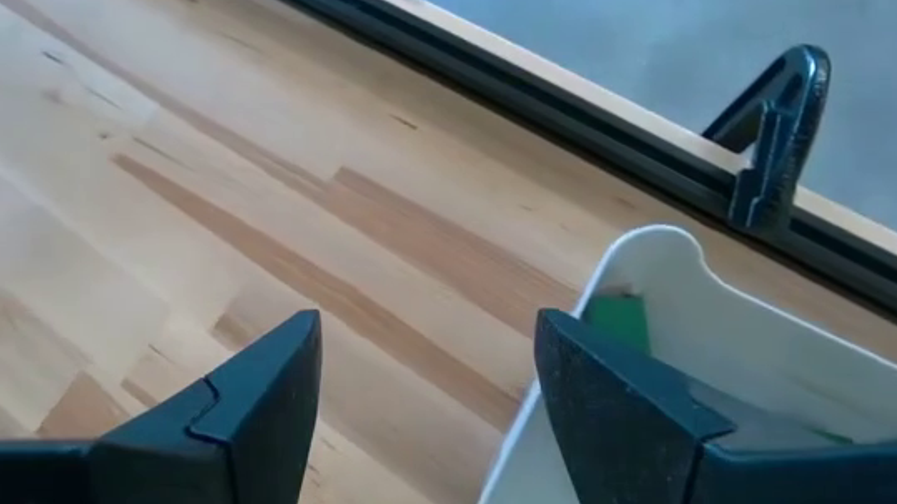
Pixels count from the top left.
In the left-right direction, the white bin at (769, 360) is displaced from the claw by 15.8 cm to the right.
The remaining forward travel before the fingers are even with the white bin at (769, 360) is 10.5 cm.
As shown by the wrist cam, the gripper reaches the white bin at (769, 360) in aim by moving down.
